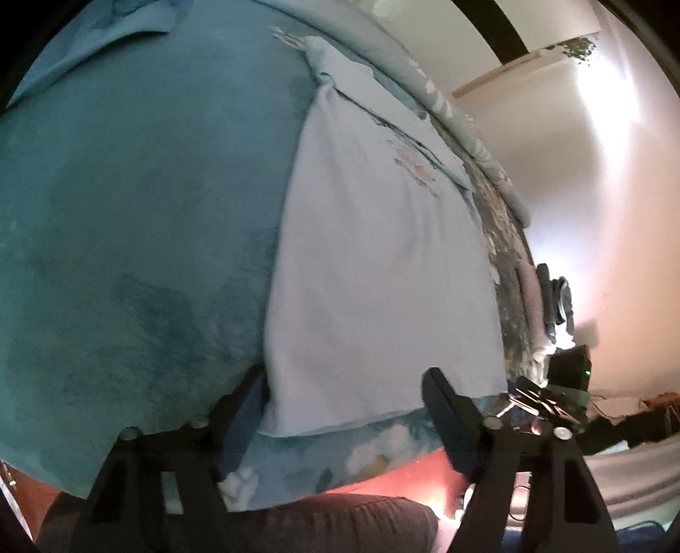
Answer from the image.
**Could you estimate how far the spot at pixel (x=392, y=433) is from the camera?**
15.9 centimeters.

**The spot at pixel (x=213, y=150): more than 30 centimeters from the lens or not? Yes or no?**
No.

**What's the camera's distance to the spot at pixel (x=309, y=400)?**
11.9 centimeters.

